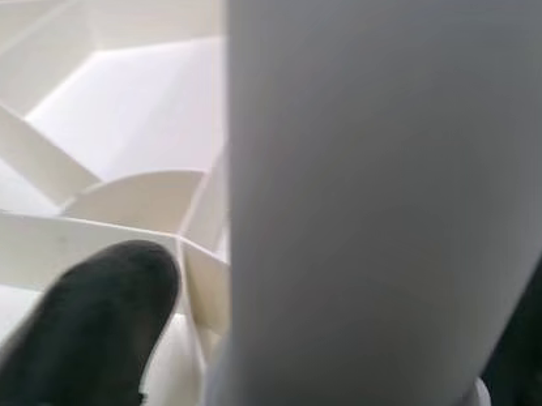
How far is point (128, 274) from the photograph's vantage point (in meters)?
0.08

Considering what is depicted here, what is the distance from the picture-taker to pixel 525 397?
0.228 feet

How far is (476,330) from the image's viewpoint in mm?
65

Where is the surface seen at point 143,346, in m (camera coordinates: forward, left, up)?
(0.073, 0.018, -0.020)

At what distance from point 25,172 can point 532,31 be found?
176 millimetres

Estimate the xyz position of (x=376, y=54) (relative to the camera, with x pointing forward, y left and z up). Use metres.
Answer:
(0.047, -0.010, 0.013)

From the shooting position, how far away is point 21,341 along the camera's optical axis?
6.1 centimetres

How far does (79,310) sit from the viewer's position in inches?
2.61

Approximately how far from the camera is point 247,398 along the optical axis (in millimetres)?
70

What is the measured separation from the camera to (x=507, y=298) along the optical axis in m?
0.07

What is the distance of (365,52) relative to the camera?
0.156 ft

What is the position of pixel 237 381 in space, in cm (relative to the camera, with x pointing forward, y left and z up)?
(7.2, 0.5, -2.4)

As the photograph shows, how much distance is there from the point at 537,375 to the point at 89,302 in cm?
6.0

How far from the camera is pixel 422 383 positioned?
0.06 m
